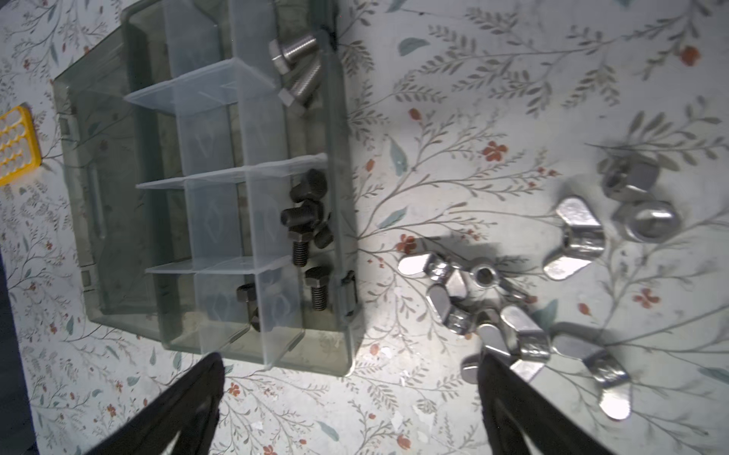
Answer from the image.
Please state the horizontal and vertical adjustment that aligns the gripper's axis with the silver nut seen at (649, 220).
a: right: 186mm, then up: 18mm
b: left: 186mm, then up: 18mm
a
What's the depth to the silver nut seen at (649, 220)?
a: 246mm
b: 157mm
b
